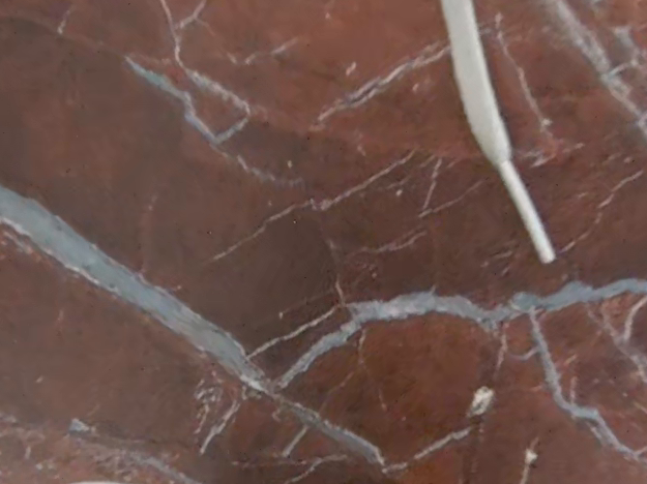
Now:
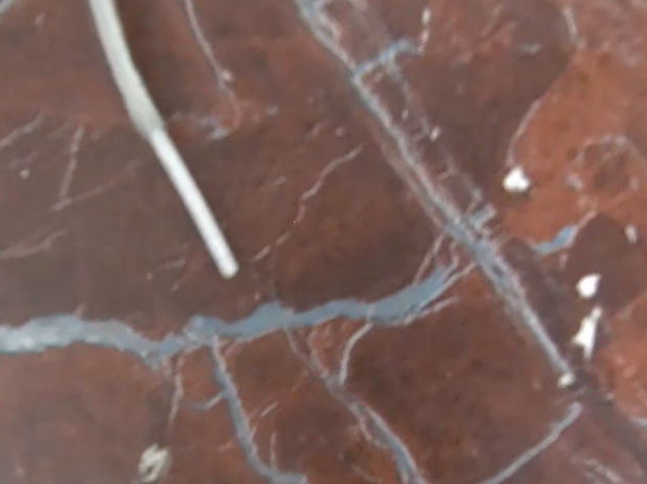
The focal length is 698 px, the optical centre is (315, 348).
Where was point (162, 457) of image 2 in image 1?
[489, 396]
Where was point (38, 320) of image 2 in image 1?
[403, 296]
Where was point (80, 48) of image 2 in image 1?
[442, 105]
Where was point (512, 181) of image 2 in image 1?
out of view
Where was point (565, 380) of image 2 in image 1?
out of view
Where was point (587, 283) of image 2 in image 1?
out of view
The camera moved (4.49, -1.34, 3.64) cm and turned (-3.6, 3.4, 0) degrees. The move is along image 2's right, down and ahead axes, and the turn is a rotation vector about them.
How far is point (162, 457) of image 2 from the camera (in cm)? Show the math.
In image 1: (489, 396)
Lens distortion: small, but non-square pixels can throw off triangulation
Depth: about 9.3 cm
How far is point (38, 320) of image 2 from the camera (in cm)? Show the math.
In image 1: (403, 296)
Lens distortion: small
With the camera's turn undone = (403, 296) rotated by (3.6, -3.4, 0) degrees = (362, 252)
Disparity in x = 362 - 38 = 324 px
Pixels from centre = 362 - 315 = 47 px
Depth = (focal length * move right - pixels from centre * move ahead) / disparity = (698 * 4.49 - 47 * 3.64) / 324 = (3134.02 - 171.08) / 324 = 2962.94 / 324 = 9.1 cm
